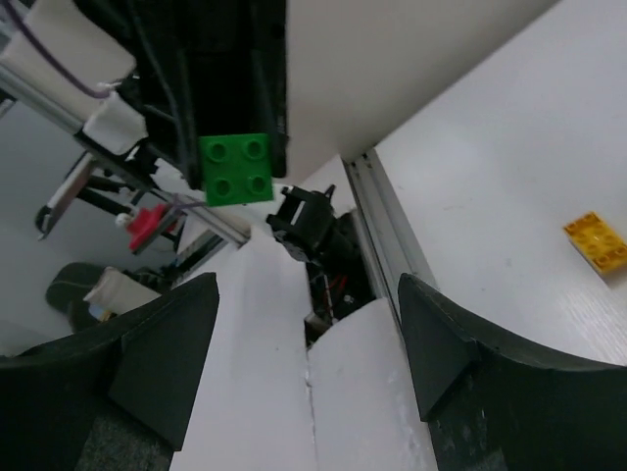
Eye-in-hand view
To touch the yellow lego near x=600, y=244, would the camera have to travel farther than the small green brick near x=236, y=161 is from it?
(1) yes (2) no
(1)
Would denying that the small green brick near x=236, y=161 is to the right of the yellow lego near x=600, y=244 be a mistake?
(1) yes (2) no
(2)
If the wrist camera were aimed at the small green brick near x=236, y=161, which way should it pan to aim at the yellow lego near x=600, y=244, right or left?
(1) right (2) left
(1)
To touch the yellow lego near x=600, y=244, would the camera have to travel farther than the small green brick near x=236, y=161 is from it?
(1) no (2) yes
(2)
